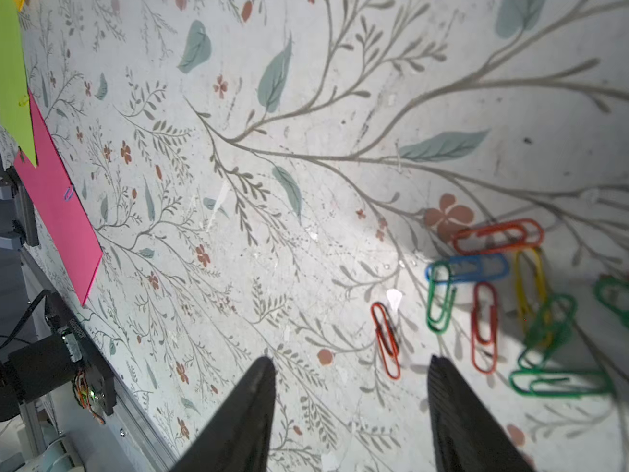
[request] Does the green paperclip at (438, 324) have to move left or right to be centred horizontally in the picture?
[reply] left
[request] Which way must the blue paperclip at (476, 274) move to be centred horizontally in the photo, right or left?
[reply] left
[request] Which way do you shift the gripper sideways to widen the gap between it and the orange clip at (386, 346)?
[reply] left
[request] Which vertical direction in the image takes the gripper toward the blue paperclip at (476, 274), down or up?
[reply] up
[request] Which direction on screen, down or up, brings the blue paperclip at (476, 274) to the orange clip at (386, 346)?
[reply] down
